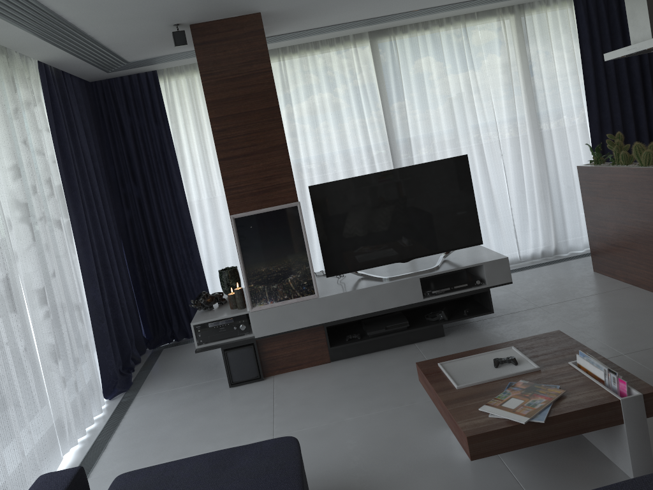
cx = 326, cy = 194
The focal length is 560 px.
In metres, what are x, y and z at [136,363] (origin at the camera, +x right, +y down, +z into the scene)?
(-1.67, 1.48, 4.94)

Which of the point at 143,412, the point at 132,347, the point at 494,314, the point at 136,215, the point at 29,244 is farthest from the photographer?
the point at 136,215

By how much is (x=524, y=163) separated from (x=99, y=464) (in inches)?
179

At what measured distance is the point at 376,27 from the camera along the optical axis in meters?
5.27

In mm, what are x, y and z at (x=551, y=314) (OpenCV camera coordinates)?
(1679, 897, 4206)

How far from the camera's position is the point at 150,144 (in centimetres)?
526

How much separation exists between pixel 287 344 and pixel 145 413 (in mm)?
1064

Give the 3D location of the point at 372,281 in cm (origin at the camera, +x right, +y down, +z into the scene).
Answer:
(34, 65, 419)

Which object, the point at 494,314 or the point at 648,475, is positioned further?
the point at 494,314

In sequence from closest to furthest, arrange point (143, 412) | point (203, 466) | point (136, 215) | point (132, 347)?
1. point (203, 466)
2. point (143, 412)
3. point (132, 347)
4. point (136, 215)

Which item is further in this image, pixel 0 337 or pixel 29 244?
pixel 29 244

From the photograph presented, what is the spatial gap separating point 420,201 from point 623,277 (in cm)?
186

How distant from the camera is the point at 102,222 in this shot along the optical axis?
15.6 feet

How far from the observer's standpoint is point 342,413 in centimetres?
331

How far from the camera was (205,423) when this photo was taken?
3.52m

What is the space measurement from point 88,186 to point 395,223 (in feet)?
8.17

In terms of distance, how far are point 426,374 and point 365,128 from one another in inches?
122

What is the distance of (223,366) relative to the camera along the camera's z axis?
4.48m

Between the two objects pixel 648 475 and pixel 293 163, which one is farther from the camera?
pixel 293 163

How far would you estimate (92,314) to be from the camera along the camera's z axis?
13.9ft

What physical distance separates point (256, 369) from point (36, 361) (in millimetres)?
1438

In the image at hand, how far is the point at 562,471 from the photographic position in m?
2.39

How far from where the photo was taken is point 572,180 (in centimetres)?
570
